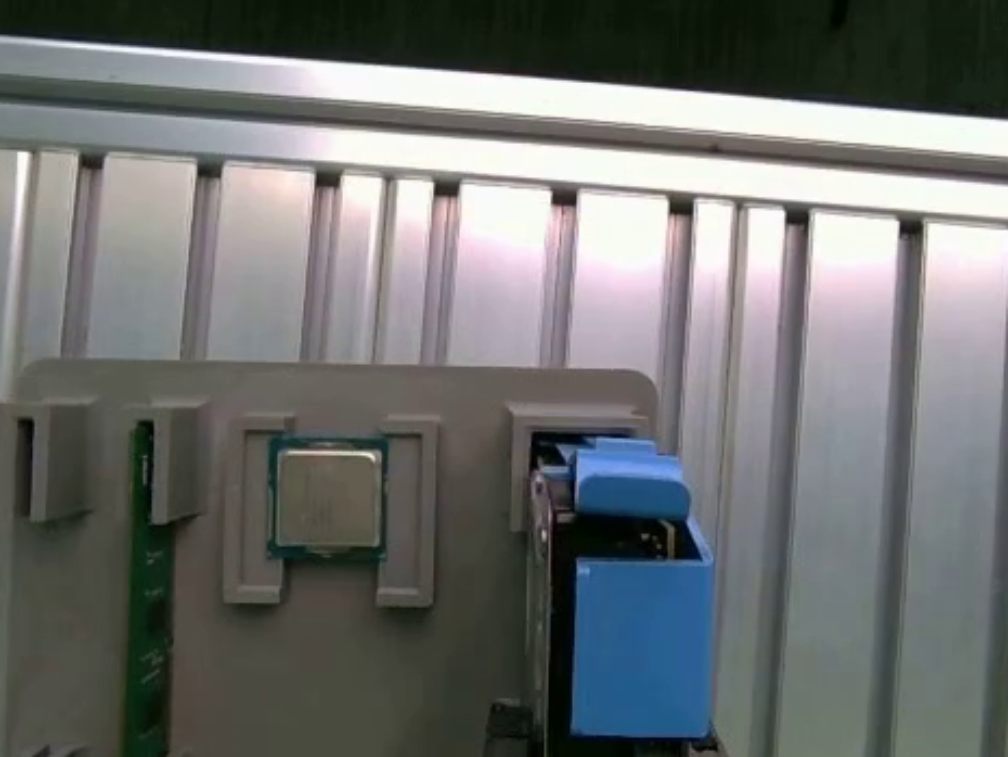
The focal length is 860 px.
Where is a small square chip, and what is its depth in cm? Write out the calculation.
Pixel: (324, 480)
Opposite edges: (325, 555), (329, 438)
Size in the image = sqrt((329 - 325)**2 + (555 - 438)**2) = 117 px
Real size ~ 3.6 cm
Depth = focal length * real size / size in the image = 860 * 3.6 / 117 = 26.5 cm
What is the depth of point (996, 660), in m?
0.285
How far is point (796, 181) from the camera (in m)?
0.287
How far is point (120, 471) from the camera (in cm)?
26.5
